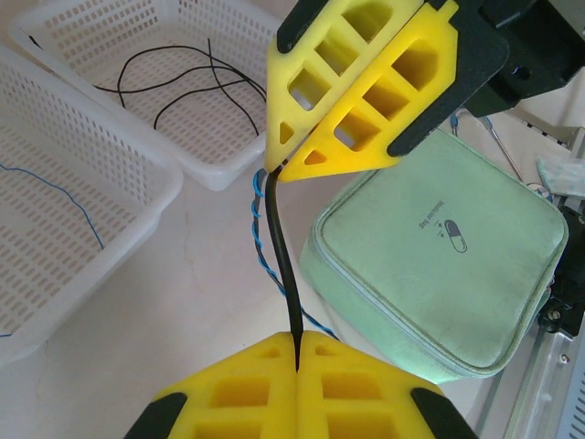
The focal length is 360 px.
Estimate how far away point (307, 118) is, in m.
0.10
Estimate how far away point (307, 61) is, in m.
0.10
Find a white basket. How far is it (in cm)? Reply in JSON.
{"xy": [58, 134], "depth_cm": 44.0}
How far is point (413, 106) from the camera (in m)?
0.10
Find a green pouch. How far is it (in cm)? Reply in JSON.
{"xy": [433, 253], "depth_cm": 37.7}
